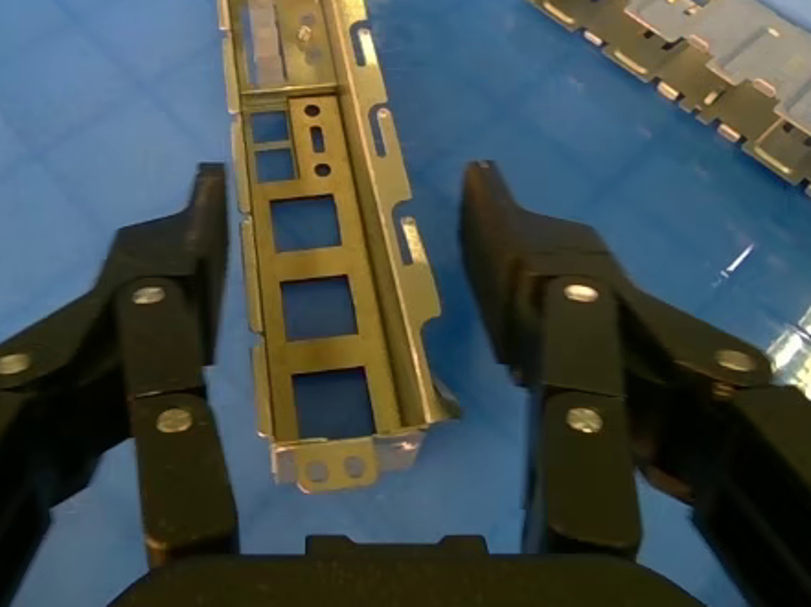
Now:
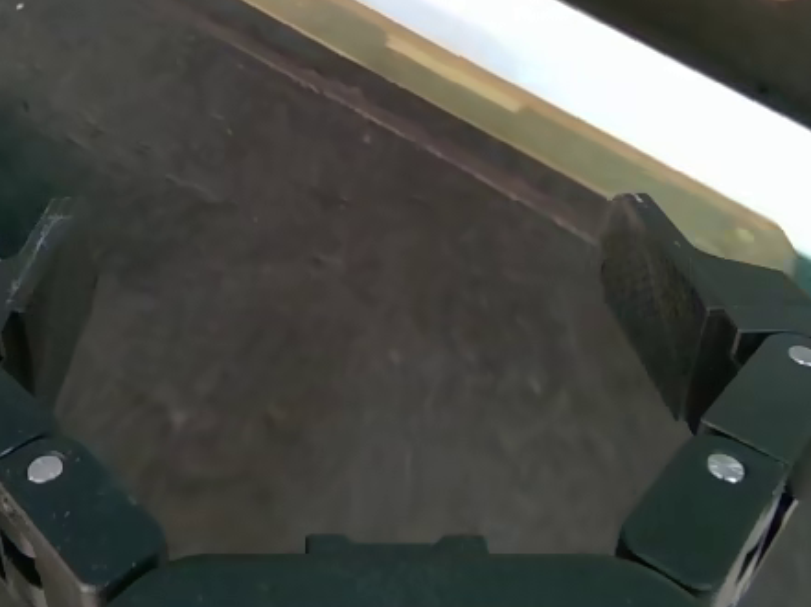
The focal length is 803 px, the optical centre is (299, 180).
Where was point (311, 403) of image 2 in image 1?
out of view
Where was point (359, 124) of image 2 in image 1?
out of view
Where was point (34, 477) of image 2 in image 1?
on the gripper
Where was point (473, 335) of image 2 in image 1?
out of view
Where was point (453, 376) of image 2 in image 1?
out of view
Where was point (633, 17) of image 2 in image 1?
out of view
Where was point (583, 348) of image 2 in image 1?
out of view
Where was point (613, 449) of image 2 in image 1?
out of view
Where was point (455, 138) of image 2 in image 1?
out of view
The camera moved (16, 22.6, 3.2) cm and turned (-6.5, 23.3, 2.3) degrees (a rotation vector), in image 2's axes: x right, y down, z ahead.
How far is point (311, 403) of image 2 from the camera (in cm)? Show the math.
Same point in image 1: out of view, so can't triangulate
Estimated depth ≈ 30.2 cm
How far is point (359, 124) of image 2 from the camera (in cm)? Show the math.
Same point in image 1: out of view, so can't triangulate
Estimated depth ≈ 38.5 cm
